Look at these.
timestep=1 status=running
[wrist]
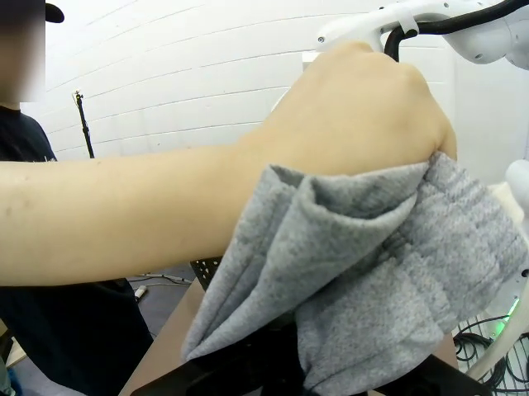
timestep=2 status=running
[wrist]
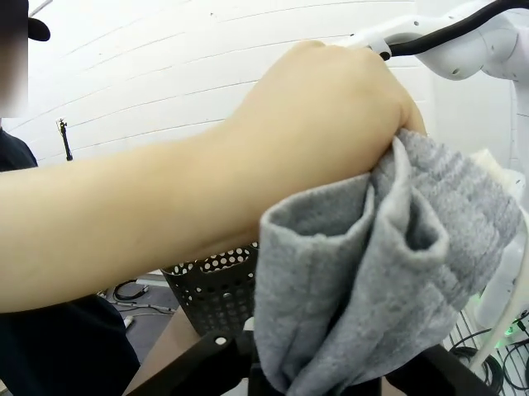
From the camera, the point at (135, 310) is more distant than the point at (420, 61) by 0.5 m.
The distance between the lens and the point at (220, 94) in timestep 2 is 1.7 m.
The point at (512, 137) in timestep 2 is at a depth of 1.3 m.
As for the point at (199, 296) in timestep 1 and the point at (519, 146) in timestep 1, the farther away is the point at (519, 146) in timestep 1.
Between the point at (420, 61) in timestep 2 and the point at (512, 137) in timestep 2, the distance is 0.7 m.
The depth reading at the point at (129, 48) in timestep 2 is 1.6 m.
